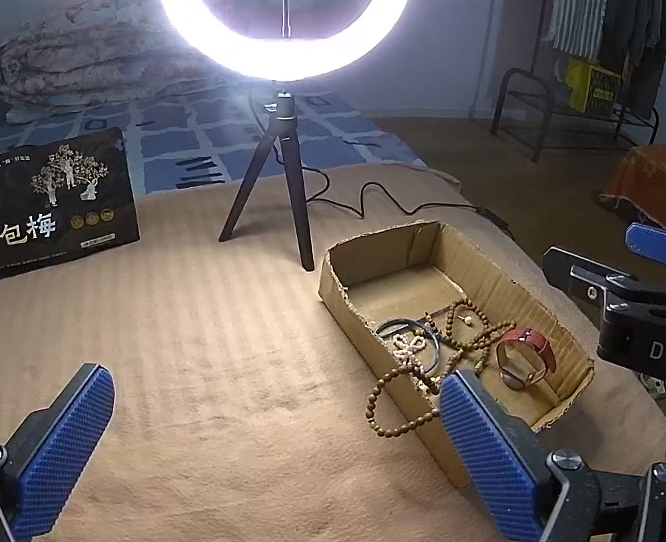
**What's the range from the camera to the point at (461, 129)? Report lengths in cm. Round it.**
193

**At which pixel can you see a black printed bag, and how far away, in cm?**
(45, 202), 40 cm

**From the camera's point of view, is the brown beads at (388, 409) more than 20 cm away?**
Yep

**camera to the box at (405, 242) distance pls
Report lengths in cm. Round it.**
47

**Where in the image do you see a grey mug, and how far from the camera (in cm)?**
No grey mug in this image

